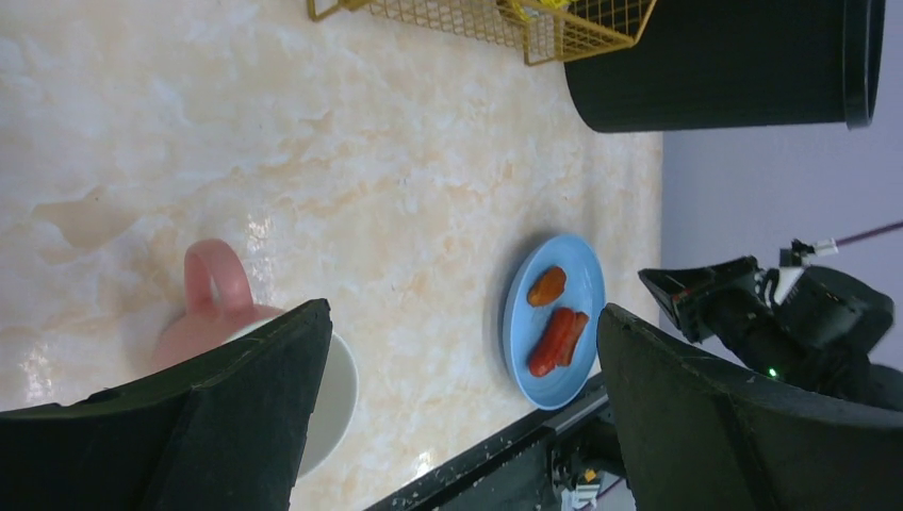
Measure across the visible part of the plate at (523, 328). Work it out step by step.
Physical size ≈ 19.6 cm
Edges: (538, 407), (565, 235)
Size in pixels = √((565 − 538)² + (407 − 235)²) = 174 px
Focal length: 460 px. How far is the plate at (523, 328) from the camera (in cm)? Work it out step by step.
Depth = focal length × physical size ÷ size in pixels = 460 × 19.6 ÷ 174 = 51.8 cm
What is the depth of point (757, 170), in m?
0.725
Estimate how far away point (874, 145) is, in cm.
62.9
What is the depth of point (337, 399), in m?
0.239
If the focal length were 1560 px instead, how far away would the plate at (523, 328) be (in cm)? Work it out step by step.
Depth = focal length × physical size ÷ size in pixels = 1560 × 19.6 ÷ 174 = 175.7 cm
